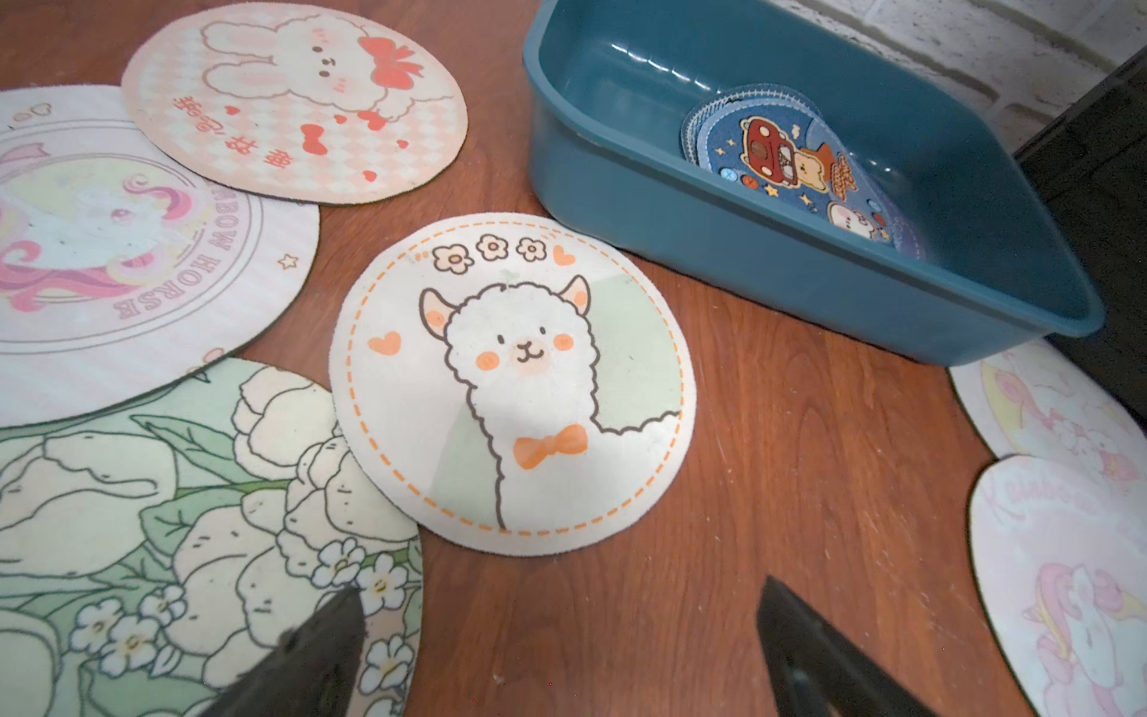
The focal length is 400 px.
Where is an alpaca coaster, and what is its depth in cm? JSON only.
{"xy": [515, 389], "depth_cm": 18.8}
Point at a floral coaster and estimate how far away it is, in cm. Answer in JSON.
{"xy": [193, 511], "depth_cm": 13.8}
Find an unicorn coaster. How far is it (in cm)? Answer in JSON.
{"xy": [153, 264], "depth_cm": 17.1}
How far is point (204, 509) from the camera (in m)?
0.139
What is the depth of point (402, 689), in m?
0.131
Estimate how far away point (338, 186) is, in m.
0.213
